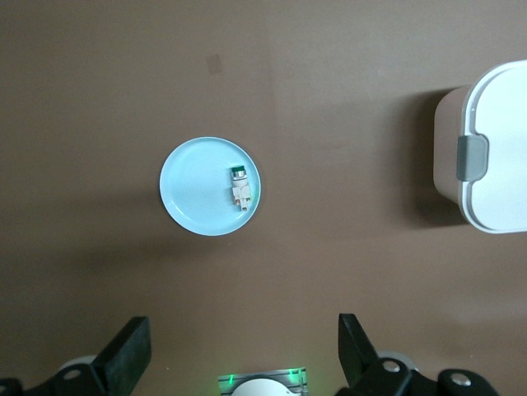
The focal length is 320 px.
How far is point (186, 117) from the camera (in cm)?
57.0
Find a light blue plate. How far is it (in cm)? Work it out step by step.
Pixel: (194, 181)
Endpoints: (160, 186), (260, 186)
Span in the image = 260 - 160 = 100 px
Real span: about 18.6 cm
Distance from the camera = focal length * real span / span in the image = 320 * 18.6 / 100 = 59.5 cm
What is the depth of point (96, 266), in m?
0.639
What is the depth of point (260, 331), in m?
0.680
